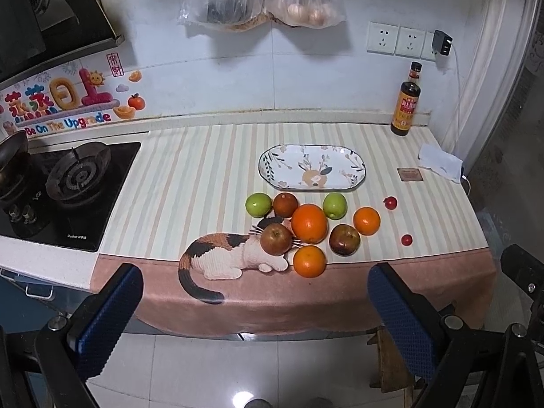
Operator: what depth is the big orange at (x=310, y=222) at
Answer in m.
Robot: Roughly 0.533m.
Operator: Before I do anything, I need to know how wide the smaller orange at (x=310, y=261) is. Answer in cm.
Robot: The smaller orange at (x=310, y=261): about 6.6cm.
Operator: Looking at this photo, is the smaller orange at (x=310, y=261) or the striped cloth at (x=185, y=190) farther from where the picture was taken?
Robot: The striped cloth is further away.
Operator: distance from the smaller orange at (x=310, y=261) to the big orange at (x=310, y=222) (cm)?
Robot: 7.9cm or so.
